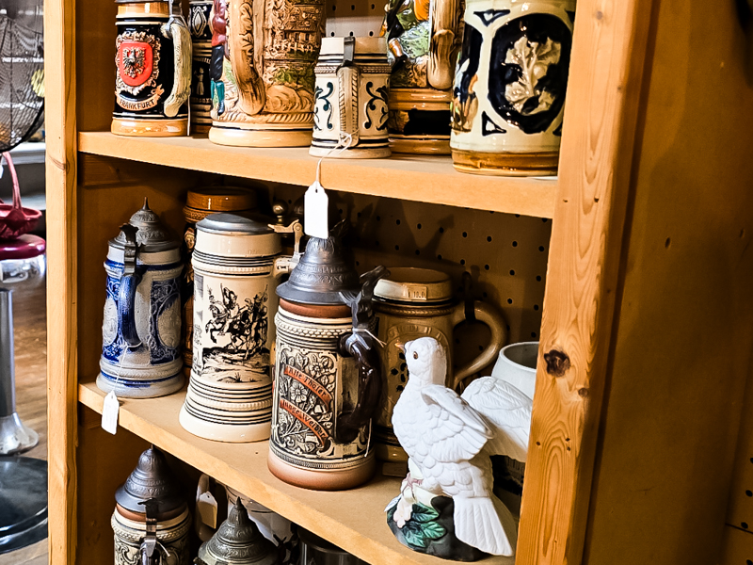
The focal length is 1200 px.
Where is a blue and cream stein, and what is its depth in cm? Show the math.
Location: (142, 312)
Endpoints: (140, 396), (146, 202)
Apparent size = √((146 − 140)² + (396 − 202)²) = 194 px
Real size ≈ 20.6 cm
Depth = focal length × real size / apparent size = 1200 × 20.6 / 194 = 127.4 cm
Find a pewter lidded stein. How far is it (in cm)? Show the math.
Location: (325, 372)
Endpoints: (321, 489), (338, 225)
Apparent size = √((338 − 321)² + (489 − 225)²) = 265 px
Real size ≈ 23.9 cm
Depth = focal length × real size / apparent size = 1200 × 23.9 / 265 = 108.2 cm
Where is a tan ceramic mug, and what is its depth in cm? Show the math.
Location: (415, 320)
Endpoints: (381, 458), (443, 273)
Apparent size = √((443 − 381)² + (458 − 273)²) = 195 px
Real size ≈ 18.2 cm
Depth = focal length × real size / apparent size = 1200 × 18.2 / 195 = 112.0 cm
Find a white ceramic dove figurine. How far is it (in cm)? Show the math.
Location: (460, 444)
Endpoints: (426, 337), (496, 554)
Apparent size = √((496 − 426)² + (554 − 337)²) = 228 px
Real size ≈ 18.0 cm
Depth = focal length × real size / apparent size = 1200 × 18.0 / 228 = 94.7 cm
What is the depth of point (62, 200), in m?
1.26
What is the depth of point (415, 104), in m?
1.06
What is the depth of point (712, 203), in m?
0.95
